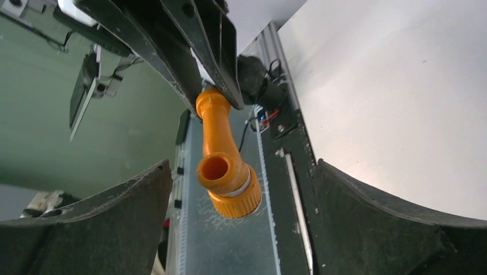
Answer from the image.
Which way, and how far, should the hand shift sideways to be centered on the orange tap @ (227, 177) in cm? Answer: Left 0.7 centimetres
